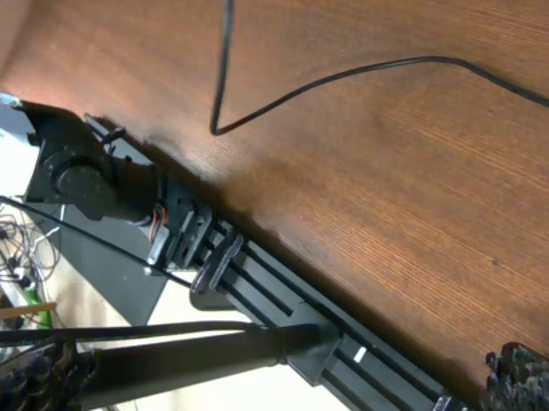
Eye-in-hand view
Estimate depth: the point at <249, 35>. Reply in plain English.
Answer:
Looking through the camera, the point at <249, 35> is about 47.5 centimeters away.
How far is the point at <306, 31> from where the picture was taken? Reply in plain English.
Answer:
The scene depth at the point at <306, 31> is 43.0 centimeters.
Which is the more faraway one, the point at <412, 318> or the point at <338, 147>? Reply in plain English.
Answer:
Checking the point at <412, 318> against the point at <338, 147>, the farther from the camera turns out to be the point at <338, 147>.
